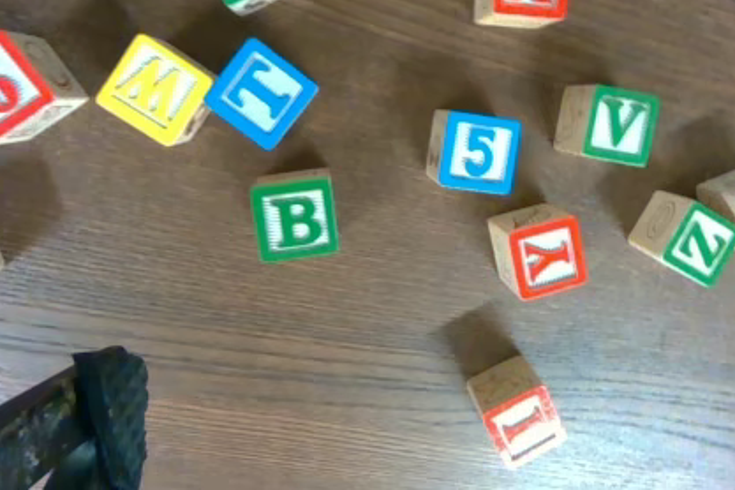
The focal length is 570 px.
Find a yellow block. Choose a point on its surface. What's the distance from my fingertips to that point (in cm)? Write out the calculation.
Where the fingertips would meet: pixel (421, 376), depth ≈ 9.5 cm
Yellow block: pixel (157, 83), depth ≈ 20.5 cm
Ahead = object depth − fingertip depth = 20.5 − 9.5 = 11.0 cm
Right of the fingertips ≈ -9.6 cm
Down from the fingertips ≈ -6.6 cm
Straight-line distance = √(ahead² + right² + down²) = √(11.0² + (-9.6)² + (-6.6)²) = 16.0 cm
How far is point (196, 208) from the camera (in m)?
0.242
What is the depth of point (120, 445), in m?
0.085
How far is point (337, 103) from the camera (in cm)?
24.6
